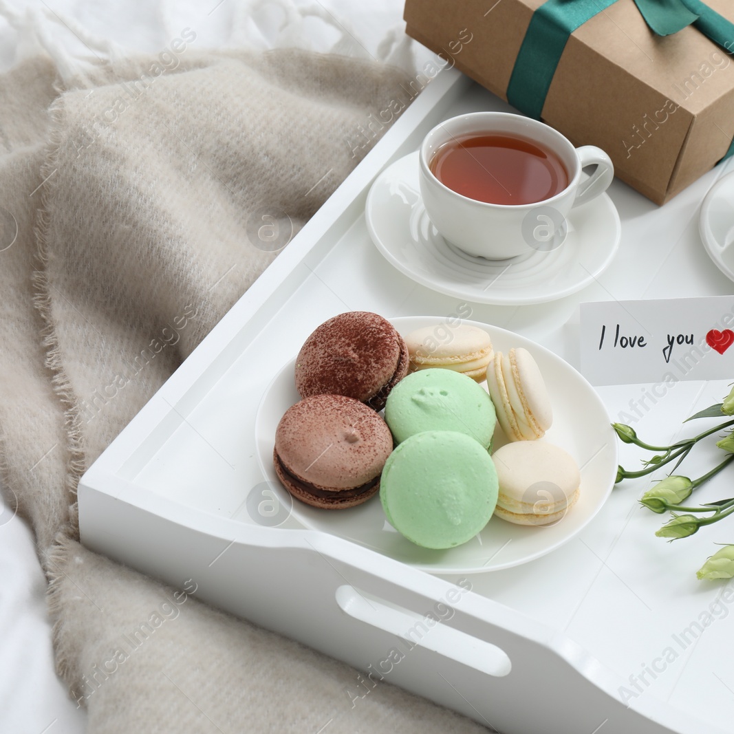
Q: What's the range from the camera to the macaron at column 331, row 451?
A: About 700 mm
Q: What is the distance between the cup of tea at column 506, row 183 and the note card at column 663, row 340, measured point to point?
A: About 132 mm
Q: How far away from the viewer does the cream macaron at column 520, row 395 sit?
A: About 737 mm
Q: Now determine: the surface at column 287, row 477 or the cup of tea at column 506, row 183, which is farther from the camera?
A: The cup of tea at column 506, row 183
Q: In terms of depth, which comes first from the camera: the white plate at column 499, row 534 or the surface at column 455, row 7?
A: The white plate at column 499, row 534
